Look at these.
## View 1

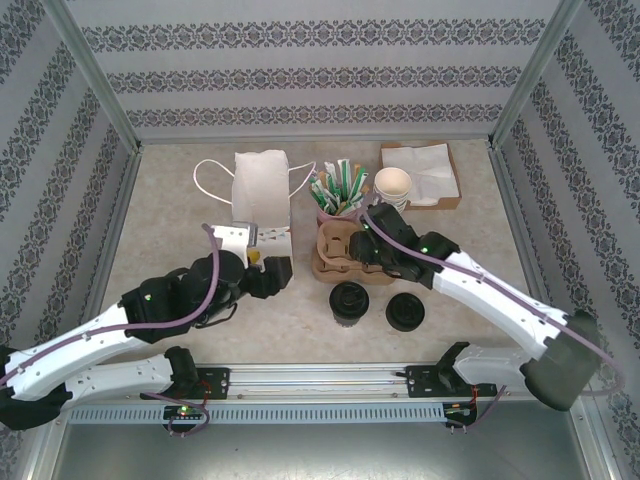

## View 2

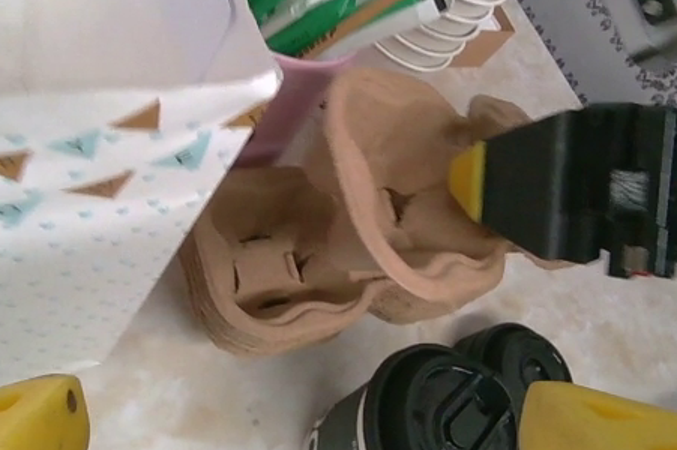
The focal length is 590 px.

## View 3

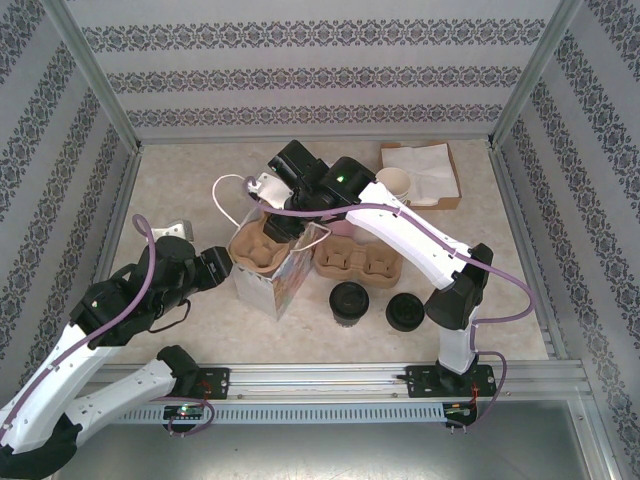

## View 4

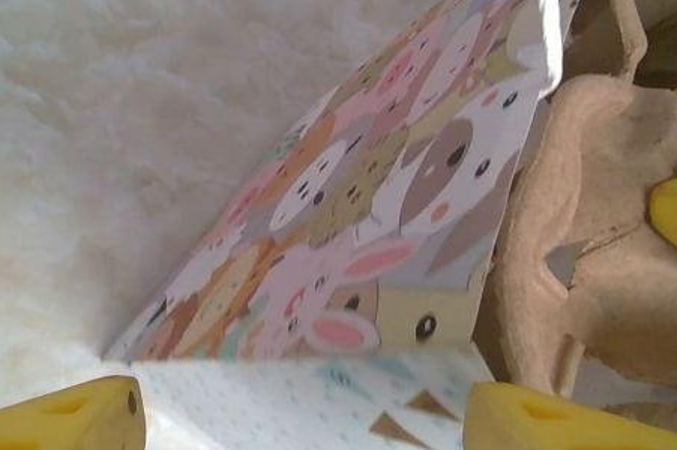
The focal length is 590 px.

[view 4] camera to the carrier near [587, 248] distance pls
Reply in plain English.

17.0 cm.

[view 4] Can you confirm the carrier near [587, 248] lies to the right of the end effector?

yes

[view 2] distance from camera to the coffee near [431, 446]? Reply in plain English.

Looks like 27.0 cm.

